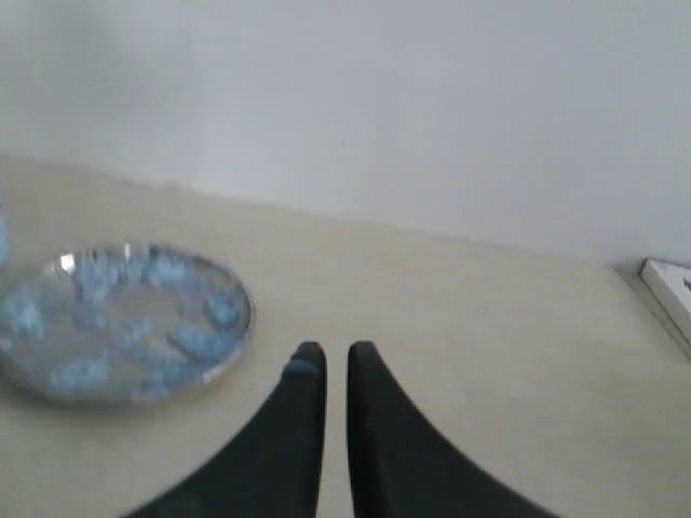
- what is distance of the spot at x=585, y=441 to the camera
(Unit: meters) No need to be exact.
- Its depth is about 0.41 meters.
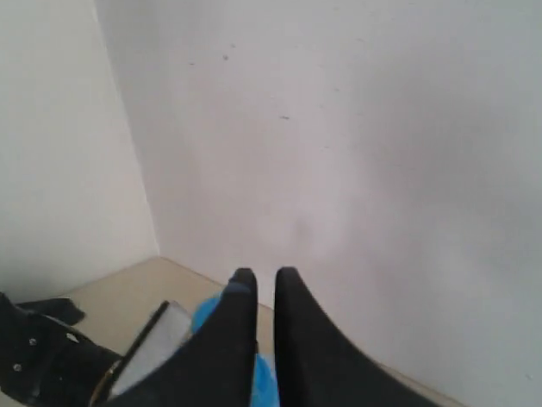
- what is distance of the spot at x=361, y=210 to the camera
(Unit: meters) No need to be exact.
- Its depth is about 0.47 meters.
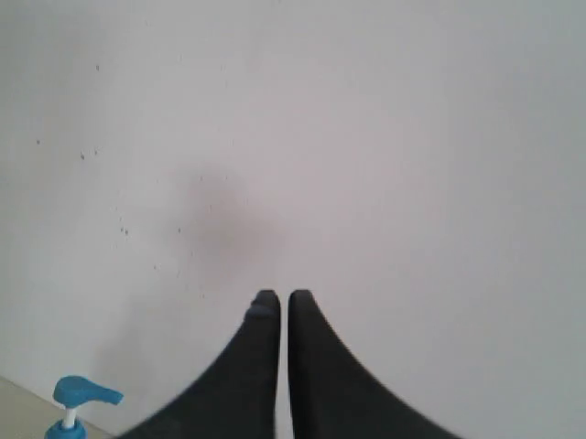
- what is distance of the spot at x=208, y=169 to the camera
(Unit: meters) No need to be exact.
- Its depth is about 0.57 meters.
